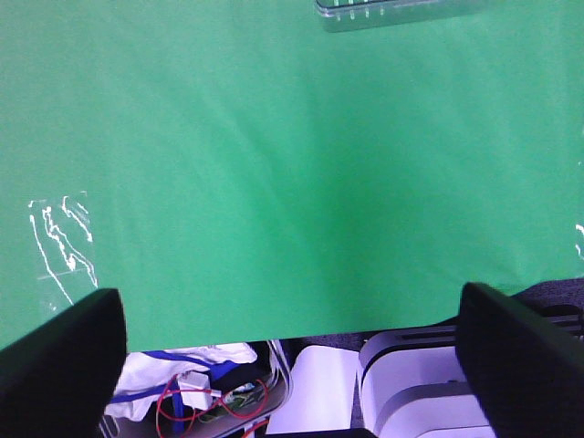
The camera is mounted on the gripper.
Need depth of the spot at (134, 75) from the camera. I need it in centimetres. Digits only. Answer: 35.6
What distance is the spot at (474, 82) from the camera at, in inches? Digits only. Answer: 13.2
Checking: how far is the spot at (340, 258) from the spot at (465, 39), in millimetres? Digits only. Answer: 187
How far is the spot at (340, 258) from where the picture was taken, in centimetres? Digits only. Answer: 33.9
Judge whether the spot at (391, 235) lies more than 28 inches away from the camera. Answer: nope
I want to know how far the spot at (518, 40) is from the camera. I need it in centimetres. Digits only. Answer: 33.4
